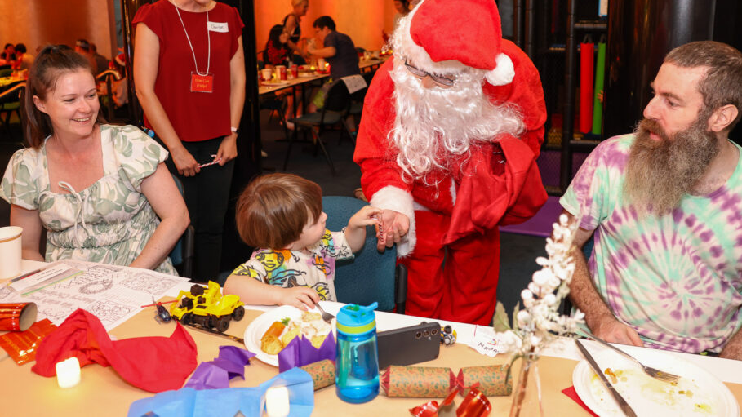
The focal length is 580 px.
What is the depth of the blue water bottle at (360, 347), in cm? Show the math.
Opposite edges: (355, 304), (358, 403)
Real span ≈ 19.7 cm
Span in the image = sqrt((358 - 355)^2 + (403 - 304)^2) = 99 px
Depth = focal length * real span / span in the image = 580 * 19.7 / 99 = 115.4 cm
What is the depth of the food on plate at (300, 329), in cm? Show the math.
Opposite edges: (261, 337), (331, 326)
Real span ≈ 16.9 cm
Span in the image = sqrt((331 - 261)^2 + (337 - 326)^2) = 71 px
Depth = focal length * real span / span in the image = 580 * 16.9 / 71 = 138.1 cm
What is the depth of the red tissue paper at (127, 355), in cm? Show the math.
Opposite edges: (43, 339), (198, 363)
Real span ≈ 34.3 cm
Span in the image = sqrt((198 - 43)^2 + (363 - 339)^2) = 157 px
Depth = focal length * real span / span in the image = 580 * 34.3 / 157 = 126.7 cm
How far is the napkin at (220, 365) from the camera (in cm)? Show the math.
Opposite edges: (185, 386), (254, 355)
Real span ≈ 16.0 cm
Span in the image = sqrt((254 - 185)^2 + (386 - 355)^2) = 76 px
Depth = focal length * real span / span in the image = 580 * 16.0 / 76 = 122.1 cm
